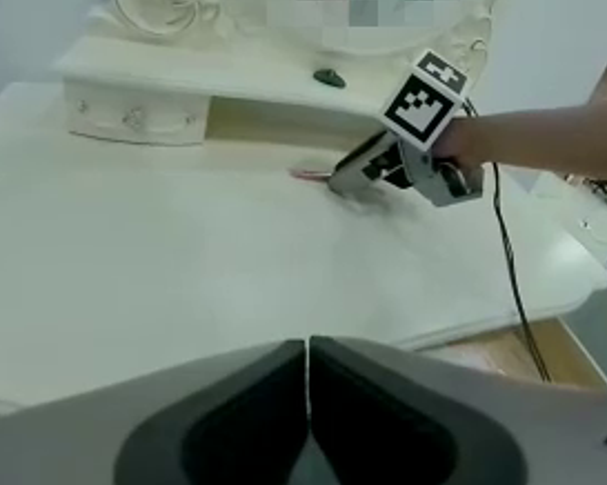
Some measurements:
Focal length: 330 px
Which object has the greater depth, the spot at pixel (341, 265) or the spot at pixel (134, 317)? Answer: The spot at pixel (341, 265)
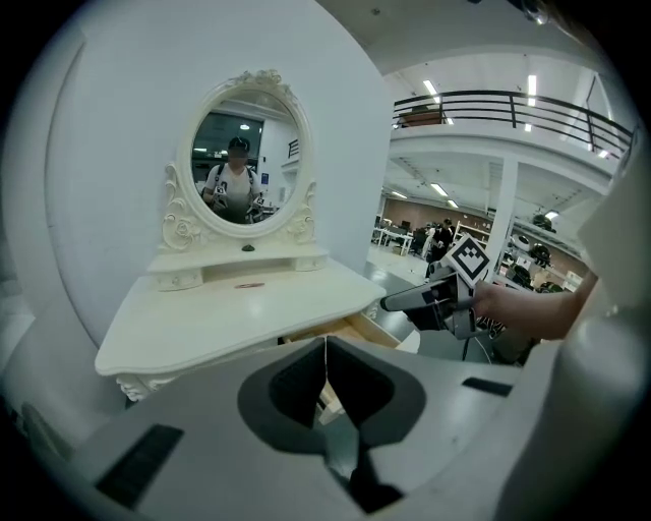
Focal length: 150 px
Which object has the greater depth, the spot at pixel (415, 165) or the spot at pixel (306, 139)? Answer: The spot at pixel (415, 165)
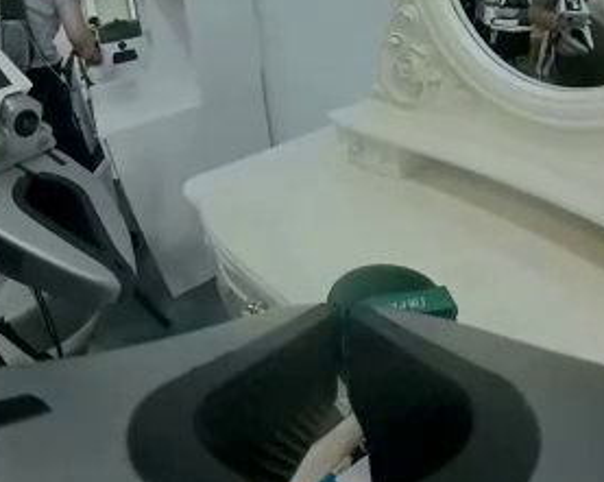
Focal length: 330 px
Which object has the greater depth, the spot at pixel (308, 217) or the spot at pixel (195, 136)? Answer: The spot at pixel (195, 136)
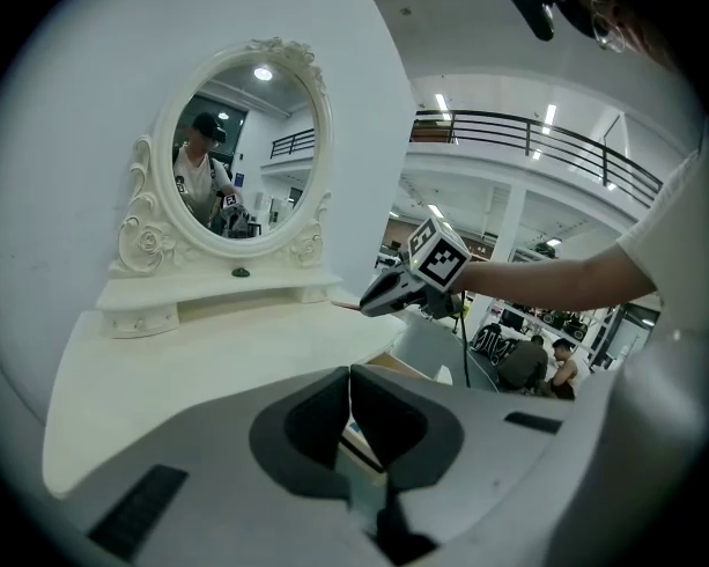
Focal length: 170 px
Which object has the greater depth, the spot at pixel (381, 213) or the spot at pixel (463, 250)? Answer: The spot at pixel (381, 213)
